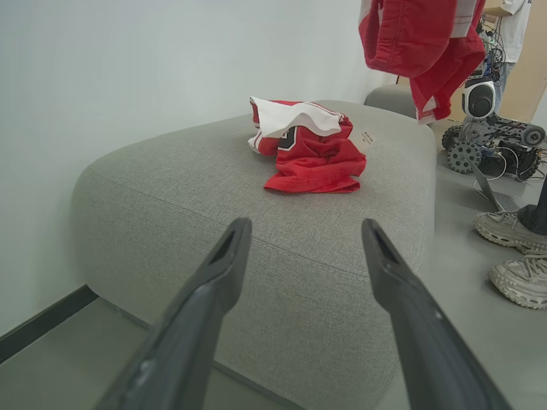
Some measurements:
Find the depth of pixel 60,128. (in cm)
44.4 centimeters
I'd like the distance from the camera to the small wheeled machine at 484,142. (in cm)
127.3 centimeters
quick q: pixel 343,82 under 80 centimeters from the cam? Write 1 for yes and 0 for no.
0
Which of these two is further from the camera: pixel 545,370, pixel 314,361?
pixel 545,370
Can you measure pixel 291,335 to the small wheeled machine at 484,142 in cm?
149.0 centimeters
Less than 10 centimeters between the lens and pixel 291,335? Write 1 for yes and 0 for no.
0
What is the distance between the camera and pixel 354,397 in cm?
31.5 centimeters
